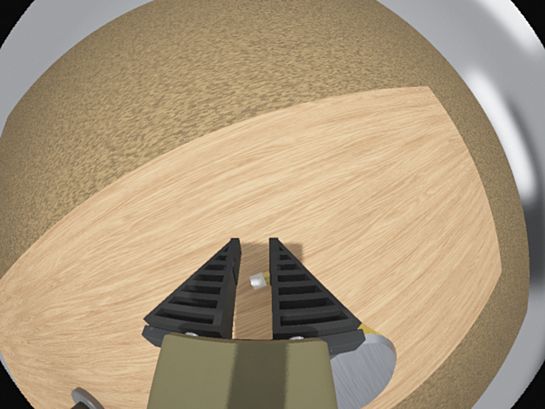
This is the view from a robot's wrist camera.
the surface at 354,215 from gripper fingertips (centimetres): 15
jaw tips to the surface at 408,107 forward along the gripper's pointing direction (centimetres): 23
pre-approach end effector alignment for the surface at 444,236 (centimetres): right 29, then down 8
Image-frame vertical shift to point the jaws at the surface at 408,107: up
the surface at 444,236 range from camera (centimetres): 23
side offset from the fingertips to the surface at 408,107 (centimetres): right 27
